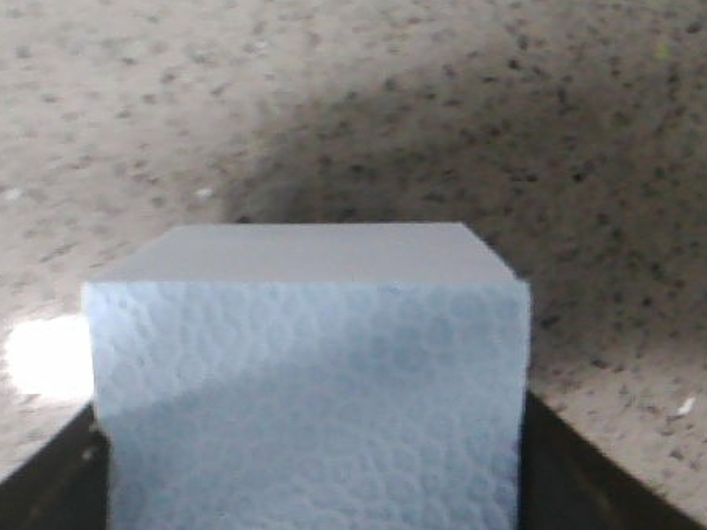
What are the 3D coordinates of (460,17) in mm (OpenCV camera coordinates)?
(23, -52, 164)

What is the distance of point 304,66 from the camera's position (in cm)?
16.7

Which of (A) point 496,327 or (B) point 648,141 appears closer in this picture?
(A) point 496,327

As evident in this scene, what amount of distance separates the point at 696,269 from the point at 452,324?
98 millimetres

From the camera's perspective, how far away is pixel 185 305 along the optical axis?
0.099 meters

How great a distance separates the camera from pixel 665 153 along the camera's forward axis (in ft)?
0.554

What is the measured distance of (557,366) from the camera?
0.179 meters

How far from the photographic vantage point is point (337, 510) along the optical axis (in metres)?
0.104

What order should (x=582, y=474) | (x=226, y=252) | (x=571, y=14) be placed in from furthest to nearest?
(x=571, y=14)
(x=226, y=252)
(x=582, y=474)

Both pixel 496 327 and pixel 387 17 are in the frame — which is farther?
pixel 387 17

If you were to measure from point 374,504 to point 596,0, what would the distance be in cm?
11.5

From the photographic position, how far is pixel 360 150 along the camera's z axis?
0.170 metres

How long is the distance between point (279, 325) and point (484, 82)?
0.090m

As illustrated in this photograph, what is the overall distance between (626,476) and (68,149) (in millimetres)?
135

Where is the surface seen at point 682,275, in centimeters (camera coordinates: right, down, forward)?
(7.2, 0.2, 17.4)

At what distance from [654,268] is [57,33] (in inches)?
5.56

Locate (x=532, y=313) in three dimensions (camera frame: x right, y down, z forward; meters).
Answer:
(0.040, 0.011, 0.177)

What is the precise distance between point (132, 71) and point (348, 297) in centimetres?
9.7

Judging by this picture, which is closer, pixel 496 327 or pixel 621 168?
pixel 496 327

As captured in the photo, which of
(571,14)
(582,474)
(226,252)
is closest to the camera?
(582,474)

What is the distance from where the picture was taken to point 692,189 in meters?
0.170

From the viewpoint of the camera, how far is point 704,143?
16.8cm

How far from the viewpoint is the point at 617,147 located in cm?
16.9
